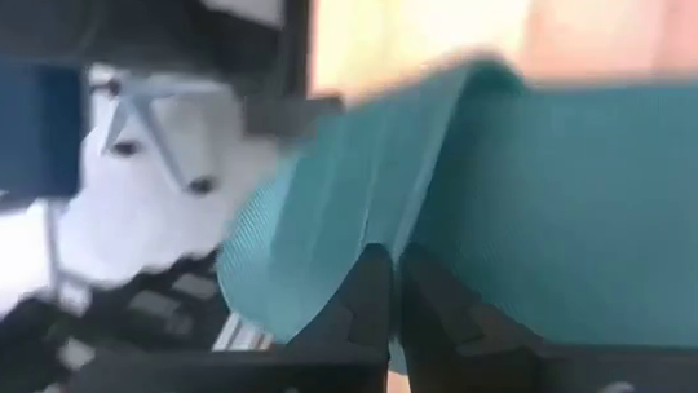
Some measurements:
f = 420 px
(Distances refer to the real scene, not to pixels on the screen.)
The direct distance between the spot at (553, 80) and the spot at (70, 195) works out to 105.1 centimeters.
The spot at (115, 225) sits 154.0 centimeters from the camera.
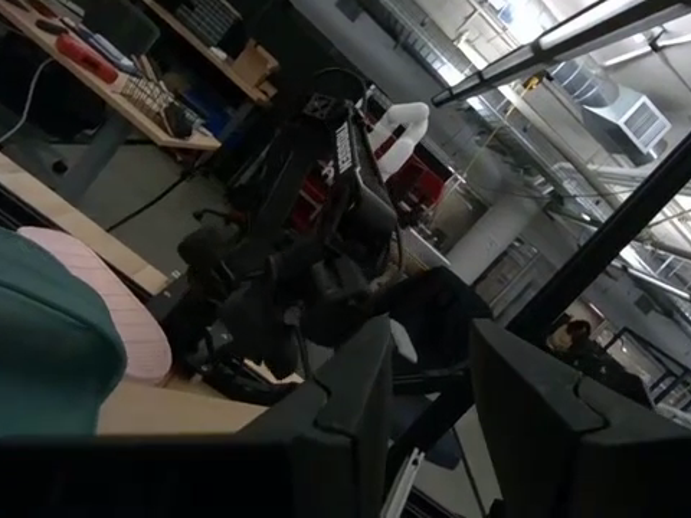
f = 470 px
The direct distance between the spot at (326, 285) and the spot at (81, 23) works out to 246.7 centimeters.
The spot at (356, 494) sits 6.2 centimeters from the camera.
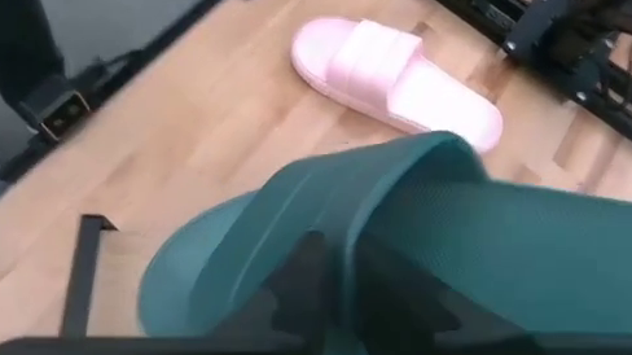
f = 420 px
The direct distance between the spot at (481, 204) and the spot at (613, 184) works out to 50.2 centimeters.
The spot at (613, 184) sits 52.6 centimeters from the camera.
